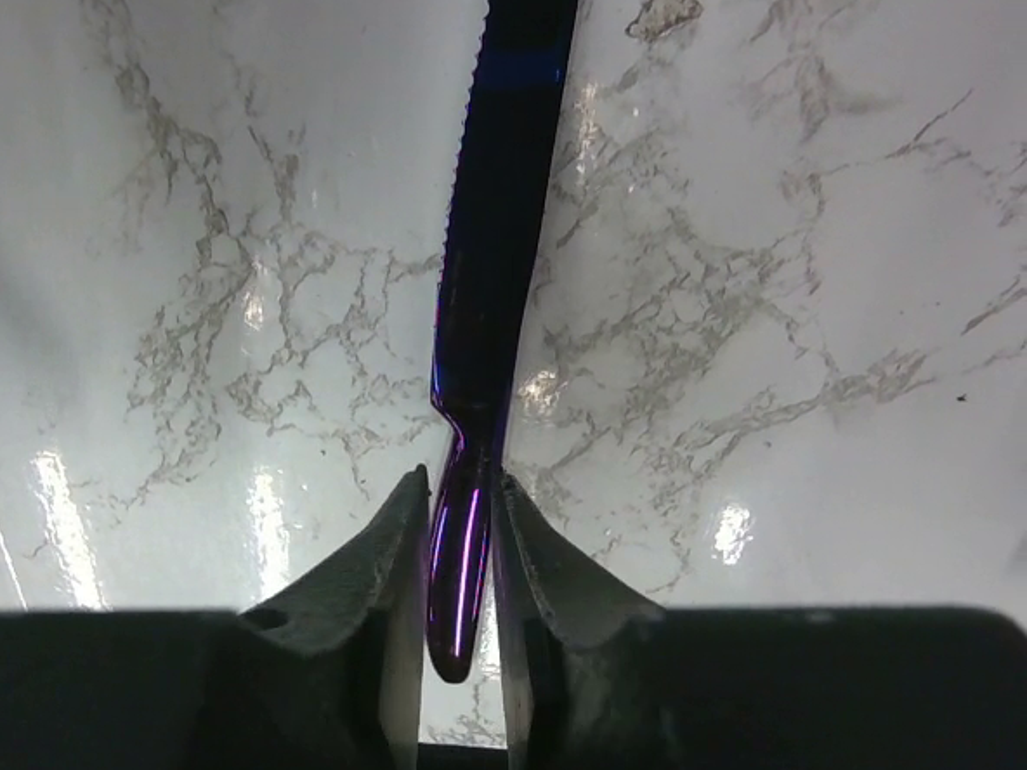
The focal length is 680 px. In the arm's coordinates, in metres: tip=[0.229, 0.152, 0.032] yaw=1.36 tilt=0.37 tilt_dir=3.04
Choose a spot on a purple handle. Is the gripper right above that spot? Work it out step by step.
Purple handle: at (462, 521)
Going straight down, the gripper lands at: (463, 440)
Gap right in the picture ≈ -0.001 m
Gap up in the picture ≈ -0.025 m
Picture right, in the arm's axes = (cos(yaw), sin(yaw)) = (cos(1.36), sin(1.36)) = (0.209, 0.978)
Picture up, in the arm's axes = (-sin(yaw), cos(yaw)) = (-0.978, 0.209)
Move = gap right × picture right + gap up × picture up = -0.001 × (0.209, 0.978) + (-0.025) × (-0.978, 0.209) = (0.024, -0.006) m
Target = tip + move = (0.229, 0.152) + (0.024, -0.006) = (0.253, 0.146) m
Length of the move = √(0.024² + (-0.006)²) = 0.025 m
Lined up (within 0.02 m)? 0.025 ≥ 0.02, so no
